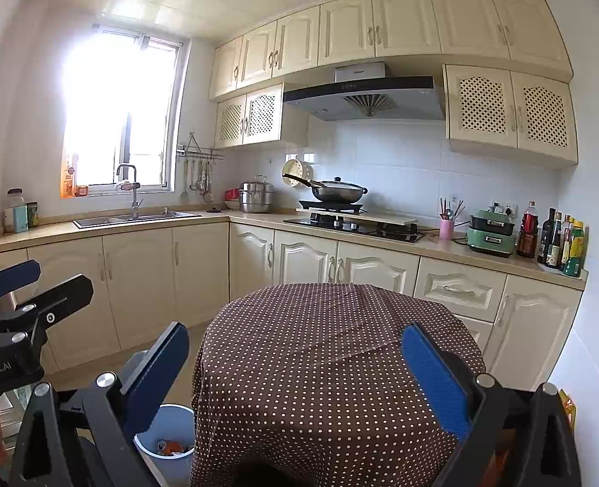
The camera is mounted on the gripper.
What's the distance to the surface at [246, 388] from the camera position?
0.32 m.
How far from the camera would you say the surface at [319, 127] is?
1.87 m.
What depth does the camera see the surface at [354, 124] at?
1.71 m.
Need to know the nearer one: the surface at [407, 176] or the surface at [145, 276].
The surface at [145, 276].
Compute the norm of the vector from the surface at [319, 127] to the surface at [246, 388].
1.90 m.
